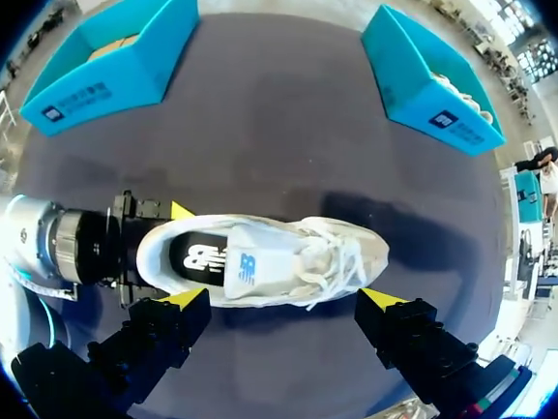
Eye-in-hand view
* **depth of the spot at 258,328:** 24.5 centimetres.
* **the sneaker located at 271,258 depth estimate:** 16.6 centimetres.
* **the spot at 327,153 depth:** 29.7 centimetres.
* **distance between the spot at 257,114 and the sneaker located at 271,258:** 22.6 centimetres.
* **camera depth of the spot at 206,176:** 26.5 centimetres.
